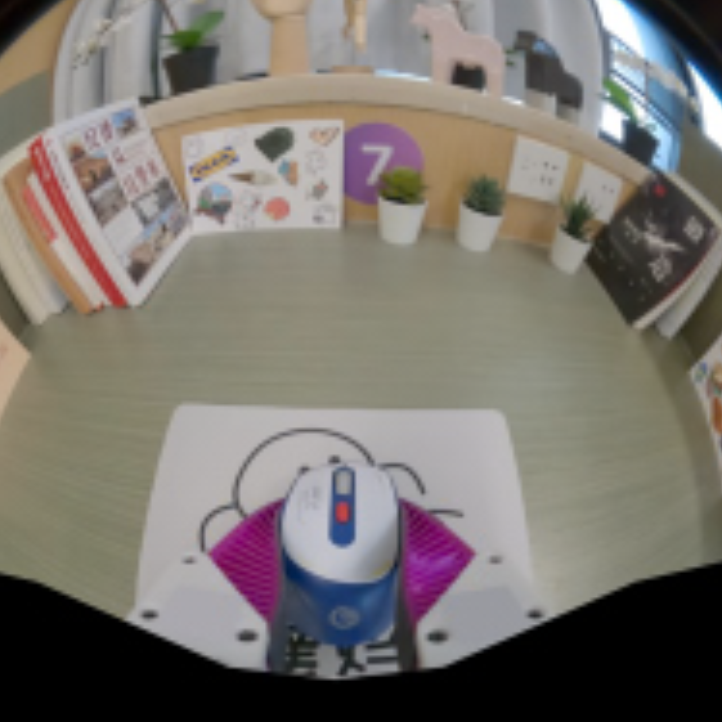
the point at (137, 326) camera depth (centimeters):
30
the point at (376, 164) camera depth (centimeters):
37
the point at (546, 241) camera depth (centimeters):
45
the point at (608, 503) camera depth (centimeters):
20
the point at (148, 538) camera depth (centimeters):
17
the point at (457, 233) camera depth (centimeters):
42
